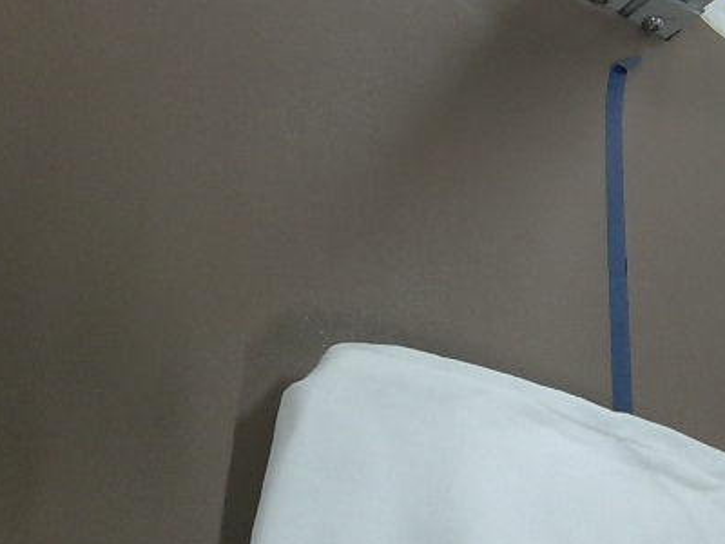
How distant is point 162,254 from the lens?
258 millimetres

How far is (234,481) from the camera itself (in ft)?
0.804

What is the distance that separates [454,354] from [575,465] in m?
0.060

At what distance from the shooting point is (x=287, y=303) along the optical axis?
273 mm

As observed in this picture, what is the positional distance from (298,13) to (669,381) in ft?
0.677

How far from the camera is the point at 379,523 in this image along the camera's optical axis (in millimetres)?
261

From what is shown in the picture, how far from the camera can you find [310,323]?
0.902ft

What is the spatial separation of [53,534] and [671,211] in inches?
11.37

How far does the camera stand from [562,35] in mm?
387

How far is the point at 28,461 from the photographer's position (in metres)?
0.220

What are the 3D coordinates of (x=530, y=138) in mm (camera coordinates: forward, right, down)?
(354, 70, -56)

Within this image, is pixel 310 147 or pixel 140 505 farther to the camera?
pixel 310 147

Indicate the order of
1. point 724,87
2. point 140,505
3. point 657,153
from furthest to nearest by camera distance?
point 724,87 → point 657,153 → point 140,505

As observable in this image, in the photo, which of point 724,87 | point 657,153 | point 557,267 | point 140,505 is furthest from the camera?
point 724,87

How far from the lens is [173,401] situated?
24.4cm

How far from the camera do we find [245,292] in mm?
268

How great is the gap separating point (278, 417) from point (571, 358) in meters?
0.125

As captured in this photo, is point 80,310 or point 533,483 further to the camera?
point 533,483

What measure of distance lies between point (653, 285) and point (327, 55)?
0.166 metres

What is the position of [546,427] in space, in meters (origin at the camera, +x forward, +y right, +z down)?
(0.304, 0.066, 0.055)

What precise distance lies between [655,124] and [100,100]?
0.257 meters

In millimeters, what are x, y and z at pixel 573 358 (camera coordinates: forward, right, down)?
(323, 80, 33)

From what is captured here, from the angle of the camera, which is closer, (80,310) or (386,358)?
(80,310)
